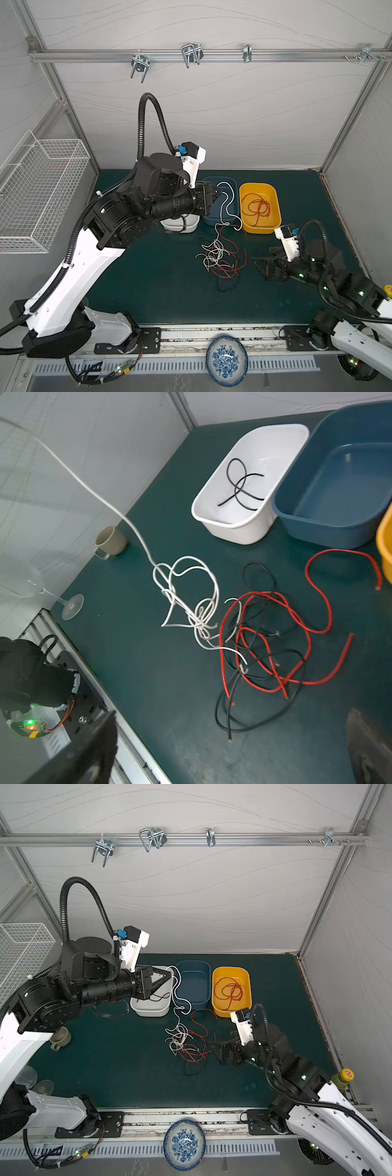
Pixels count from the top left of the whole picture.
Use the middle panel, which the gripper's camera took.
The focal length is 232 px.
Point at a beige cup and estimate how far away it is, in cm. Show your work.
Pixel: (109, 540)
Endpoints: (96, 557), (121, 531)
Apparent size = sqrt((121 - 96)^2 + (557 - 531)^2) = 36 px
Real size ≈ 9.4 cm
Depth = focal length * real size / apparent size = 232 * 9.4 / 36 = 60.6 cm
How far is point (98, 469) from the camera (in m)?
0.659
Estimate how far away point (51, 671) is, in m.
0.381
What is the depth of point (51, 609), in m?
0.636
